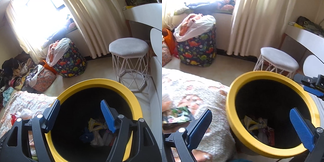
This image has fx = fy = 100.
<question>which is nearer, the green wrapper at 175,117 or the bed at 172,88
Options: the bed | the green wrapper</question>
<answer>the green wrapper</answer>
<question>Distance of the yellow-rimmed bin at 232,97 from the lens?
Options: 8.3 inches | 12.2 inches | 5.7 inches</question>
<answer>8.3 inches</answer>
<question>At what distance from the camera does the spot at pixel 215,74 appear?
Options: 66.8 inches | 41.8 inches</question>
<answer>41.8 inches</answer>
<question>Work out how far the spot at pixel 225,61 is from the camera's viewpoint.
Options: 51.1 inches | 121.4 inches | 78.7 inches | 187.1 inches</question>
<answer>51.1 inches</answer>
<question>Please give distance of the yellow-rimmed bin at 232,97 from the green wrapper at 175,117.
Options: 5.4 inches | 9.8 inches | 17.8 inches</question>
<answer>5.4 inches</answer>
<question>How far from the camera would you say the spot at pixel 237,120 is?
Options: 3.9 inches | 6.6 inches</question>
<answer>6.6 inches</answer>
<question>How far away from the viewer does the spot at pixel 189,12 sit?
Options: 38.8 inches | 24.3 inches</question>
<answer>38.8 inches</answer>
